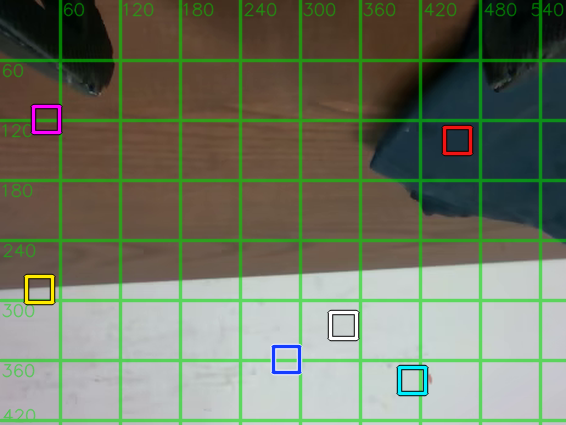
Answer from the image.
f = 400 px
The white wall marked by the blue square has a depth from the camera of 21.7 inches.
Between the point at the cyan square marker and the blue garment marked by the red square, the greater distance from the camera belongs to the point at the cyan square marker.
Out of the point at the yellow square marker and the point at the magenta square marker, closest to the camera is the point at the magenta square marker.
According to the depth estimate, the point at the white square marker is 22.5 inches from the camera.
